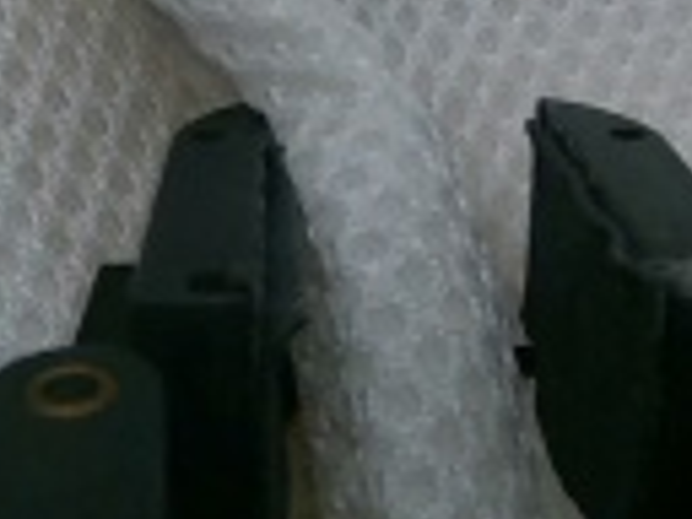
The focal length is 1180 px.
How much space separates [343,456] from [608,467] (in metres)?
0.021

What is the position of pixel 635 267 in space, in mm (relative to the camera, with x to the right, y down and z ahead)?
(18, 0, 76)

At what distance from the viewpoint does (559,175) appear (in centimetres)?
8.9

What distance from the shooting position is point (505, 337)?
103 mm

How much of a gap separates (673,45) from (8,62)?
0.071 m

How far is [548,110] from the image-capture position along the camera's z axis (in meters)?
0.096

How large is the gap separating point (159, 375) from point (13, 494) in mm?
12

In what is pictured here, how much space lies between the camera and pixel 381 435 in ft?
0.299

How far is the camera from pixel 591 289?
0.083 metres

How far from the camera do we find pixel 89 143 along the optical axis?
0.348 feet

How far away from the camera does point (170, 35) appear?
0.112 meters

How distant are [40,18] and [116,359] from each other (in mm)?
50

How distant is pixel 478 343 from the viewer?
0.095 m

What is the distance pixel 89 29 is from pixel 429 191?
0.038 metres

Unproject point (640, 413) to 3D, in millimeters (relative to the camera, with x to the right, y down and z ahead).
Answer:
(18, 9, 76)

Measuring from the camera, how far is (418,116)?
3.94 inches

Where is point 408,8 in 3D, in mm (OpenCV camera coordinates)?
(6, -26, 121)
